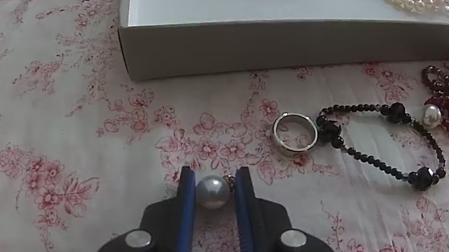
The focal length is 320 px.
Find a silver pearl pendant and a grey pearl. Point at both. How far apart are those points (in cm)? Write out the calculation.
Silver pearl pendant: pixel (432, 116), depth ≈ 14.3 cm
Grey pearl: pixel (211, 190), depth ≈ 12.0 cm
Offset across the image ≈ 12.0 cm
Depth offset = 14.3 − 12.0 = 2.3 cm
Straight-line distance = √(offset across the image² + depth offset²) = √(12.0² + 2.3²) = 12.2 cm
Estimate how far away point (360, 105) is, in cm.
15.3
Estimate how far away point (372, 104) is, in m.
0.151
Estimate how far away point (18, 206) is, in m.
0.116
